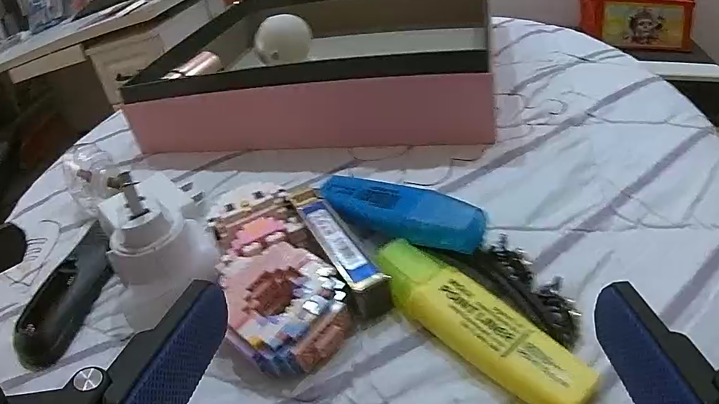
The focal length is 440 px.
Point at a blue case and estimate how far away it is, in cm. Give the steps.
Location: (406, 209)
Edge pixels: (396, 239), (409, 184)
Apparent size = √((409 − 396)² + (239 − 184)²) = 57 px
Real size ≈ 2.6 cm
Depth = focal length × real size / apparent size = 440 × 2.6 / 57 = 20.1 cm
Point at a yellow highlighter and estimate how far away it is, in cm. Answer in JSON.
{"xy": [488, 328], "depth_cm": 14.4}
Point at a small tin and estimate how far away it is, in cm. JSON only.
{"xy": [338, 243], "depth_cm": 18.6}
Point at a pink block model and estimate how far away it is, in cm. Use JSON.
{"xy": [287, 299], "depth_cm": 16.1}
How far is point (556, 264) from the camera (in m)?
0.18
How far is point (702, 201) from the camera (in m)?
0.19
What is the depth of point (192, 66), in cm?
33.5
